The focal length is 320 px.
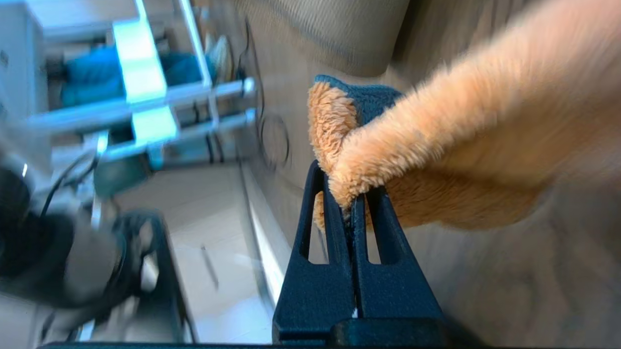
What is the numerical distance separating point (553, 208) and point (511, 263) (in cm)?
8.6

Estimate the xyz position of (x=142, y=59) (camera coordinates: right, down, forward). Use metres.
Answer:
(-0.651, -0.444, 1.248)

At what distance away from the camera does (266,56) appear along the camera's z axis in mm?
1037

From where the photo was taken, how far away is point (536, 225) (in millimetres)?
285

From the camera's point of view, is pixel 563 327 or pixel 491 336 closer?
pixel 563 327

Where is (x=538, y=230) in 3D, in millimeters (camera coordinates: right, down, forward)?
(205, 50, 284)

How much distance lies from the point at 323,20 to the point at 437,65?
14.1 centimetres

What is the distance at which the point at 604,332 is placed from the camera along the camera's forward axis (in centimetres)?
25.3

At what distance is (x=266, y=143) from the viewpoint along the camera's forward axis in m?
1.35

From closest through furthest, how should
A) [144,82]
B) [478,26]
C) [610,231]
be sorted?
1. [610,231]
2. [478,26]
3. [144,82]

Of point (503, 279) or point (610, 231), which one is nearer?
point (610, 231)

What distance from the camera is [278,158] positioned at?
3.956 ft

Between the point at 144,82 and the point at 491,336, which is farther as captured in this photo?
the point at 144,82

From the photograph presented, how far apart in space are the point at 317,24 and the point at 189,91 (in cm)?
99.7

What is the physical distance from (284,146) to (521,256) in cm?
85.5

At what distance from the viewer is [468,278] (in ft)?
1.29

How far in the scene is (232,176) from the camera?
231.0 centimetres

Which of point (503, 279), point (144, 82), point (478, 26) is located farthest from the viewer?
point (144, 82)

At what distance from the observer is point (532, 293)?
0.31 m

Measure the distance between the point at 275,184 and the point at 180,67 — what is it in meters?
0.68

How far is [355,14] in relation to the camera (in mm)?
278

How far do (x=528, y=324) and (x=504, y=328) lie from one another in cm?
3.8

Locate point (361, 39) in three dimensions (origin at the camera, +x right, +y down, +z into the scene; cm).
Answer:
(4.6, -12.3, 29.4)
